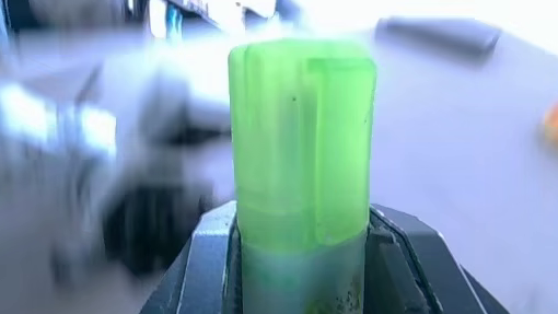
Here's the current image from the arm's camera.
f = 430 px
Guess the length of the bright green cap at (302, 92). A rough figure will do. Looks like 4 centimetres.
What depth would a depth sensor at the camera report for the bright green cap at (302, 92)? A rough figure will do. Close to 7 centimetres.
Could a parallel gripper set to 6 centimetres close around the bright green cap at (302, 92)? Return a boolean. true
